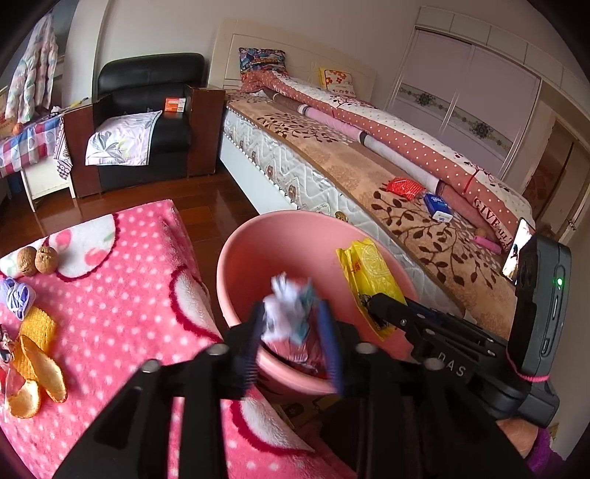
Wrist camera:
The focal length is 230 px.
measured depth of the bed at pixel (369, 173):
0.545 meters
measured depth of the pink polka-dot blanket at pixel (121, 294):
0.178 meters
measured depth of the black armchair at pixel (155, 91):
1.016 meters
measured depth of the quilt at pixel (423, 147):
0.532 meters
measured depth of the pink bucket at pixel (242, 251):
0.239 meters
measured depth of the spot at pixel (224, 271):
0.187 meters
